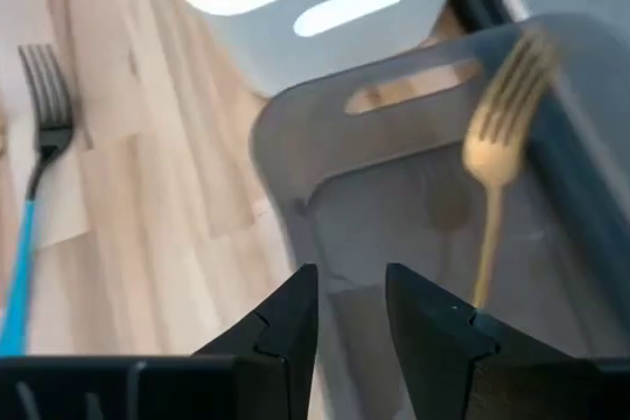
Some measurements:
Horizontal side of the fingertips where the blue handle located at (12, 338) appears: left
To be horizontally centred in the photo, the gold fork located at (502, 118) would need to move left.
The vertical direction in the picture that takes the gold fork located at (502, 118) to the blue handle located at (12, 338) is down.
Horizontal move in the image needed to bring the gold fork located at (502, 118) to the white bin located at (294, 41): left.
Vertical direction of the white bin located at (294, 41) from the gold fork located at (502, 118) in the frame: up
